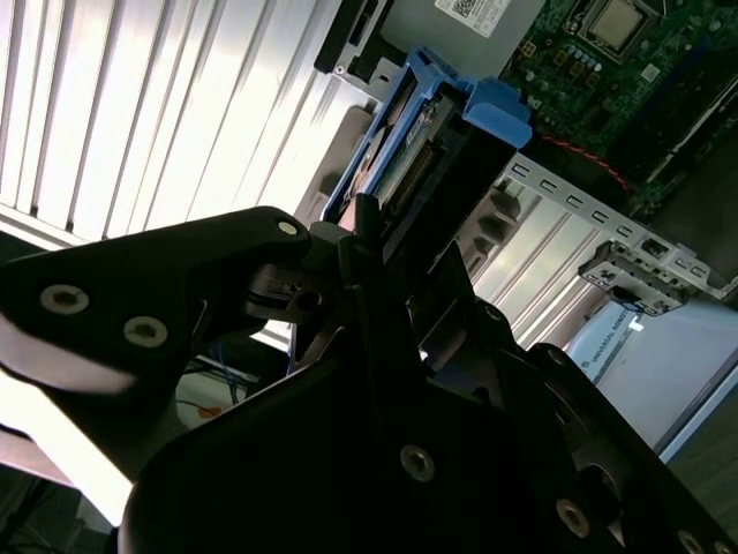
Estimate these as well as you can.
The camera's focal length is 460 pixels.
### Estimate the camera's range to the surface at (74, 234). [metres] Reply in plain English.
I'd say 0.520 metres.

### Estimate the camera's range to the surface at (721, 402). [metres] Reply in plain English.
I'd say 0.586 metres.

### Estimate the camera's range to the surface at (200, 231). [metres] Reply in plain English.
I'd say 0.096 metres.

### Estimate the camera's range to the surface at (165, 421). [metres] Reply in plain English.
I'd say 0.071 metres.

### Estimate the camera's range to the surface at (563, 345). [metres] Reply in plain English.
I'd say 0.574 metres.

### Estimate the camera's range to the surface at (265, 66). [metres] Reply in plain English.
I'd say 0.423 metres.

